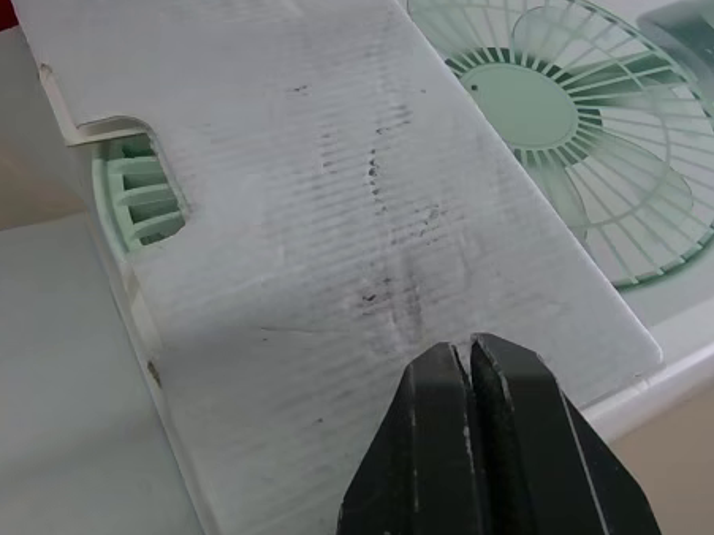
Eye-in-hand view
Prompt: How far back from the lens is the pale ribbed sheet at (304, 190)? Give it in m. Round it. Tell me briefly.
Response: 0.12 m, roughly.

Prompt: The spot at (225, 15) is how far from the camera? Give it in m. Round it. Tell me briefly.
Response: Depth: 0.15 m.

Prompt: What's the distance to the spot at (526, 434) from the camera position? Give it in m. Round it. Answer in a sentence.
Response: The depth is 0.07 m.

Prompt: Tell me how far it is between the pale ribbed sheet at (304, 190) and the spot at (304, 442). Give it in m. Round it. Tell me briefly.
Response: Straight line: 0.05 m.

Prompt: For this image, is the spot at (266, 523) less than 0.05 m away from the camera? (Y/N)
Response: N

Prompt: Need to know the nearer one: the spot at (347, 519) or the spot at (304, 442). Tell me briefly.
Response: the spot at (347, 519)

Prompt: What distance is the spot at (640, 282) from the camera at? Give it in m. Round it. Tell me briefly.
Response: Around 0.12 m.

